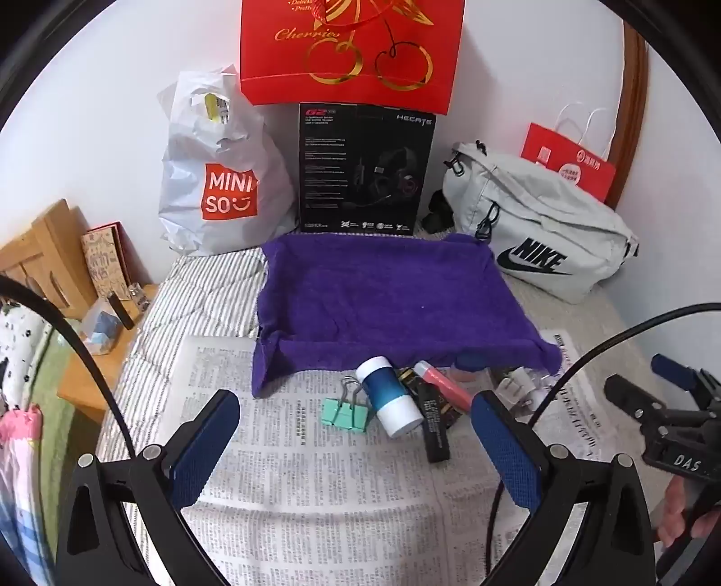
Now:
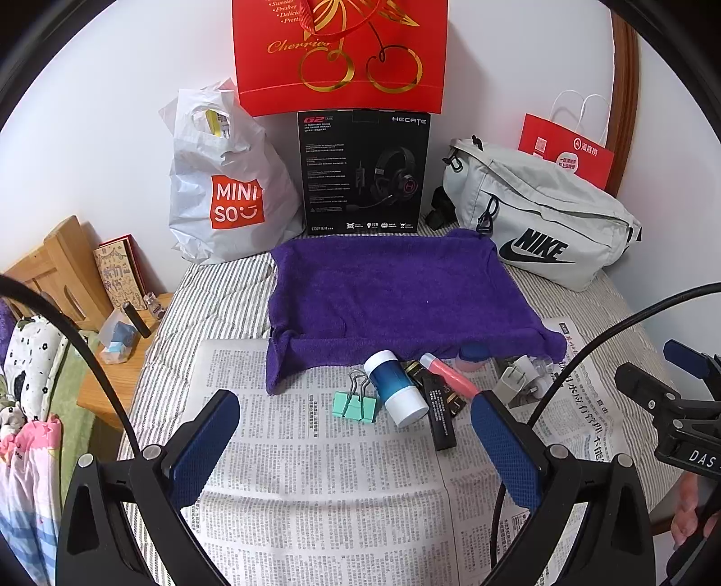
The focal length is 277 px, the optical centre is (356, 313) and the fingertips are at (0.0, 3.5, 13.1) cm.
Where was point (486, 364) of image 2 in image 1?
[482, 375]
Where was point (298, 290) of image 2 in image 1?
[289, 288]
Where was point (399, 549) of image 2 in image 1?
[389, 565]
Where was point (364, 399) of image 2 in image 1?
[356, 407]
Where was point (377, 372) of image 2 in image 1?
[371, 379]
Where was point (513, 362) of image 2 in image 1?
[509, 373]
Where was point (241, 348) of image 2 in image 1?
[226, 347]
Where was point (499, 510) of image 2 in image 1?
[492, 524]
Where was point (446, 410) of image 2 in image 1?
[440, 422]
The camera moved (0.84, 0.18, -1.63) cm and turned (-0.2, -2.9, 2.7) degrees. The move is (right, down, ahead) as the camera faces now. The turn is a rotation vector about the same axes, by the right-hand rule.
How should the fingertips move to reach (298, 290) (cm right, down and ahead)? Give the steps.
In image 1: (289, 288)
Lens distortion: small
Without the rotation = (289, 288) rotated by (0.2, 2.9, -2.7) degrees = (303, 290)
Disparity in x = 303 − 298 = 5 px, too small to triangulate
Depth by eye ≈ 37.5 cm
Right of the camera ≈ -8.0 cm
Down from the camera ≈ -3.3 cm
From the fingertips = (right, down, depth) − fingertips = (-8.0, -3.3, 37.5) − (0.0, 3.5, 13.1) = (-8.0, -6.8, 24.4) cm
Between the fingers? no
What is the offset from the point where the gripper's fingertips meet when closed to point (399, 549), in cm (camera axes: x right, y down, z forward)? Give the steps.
In image 1: (389, 565)
Lens distortion: too large to triangulate
Depth by eye ≈ 16.9 cm
Right of the camera ≈ 3.6 cm
Down from the camera ≈ 20.0 cm
From the fingertips = (right, down, depth) − fingertips = (3.6, 20.0, 16.9) − (0.0, 3.5, 13.1) = (3.6, 16.5, 3.8) cm
Between the fingers? no
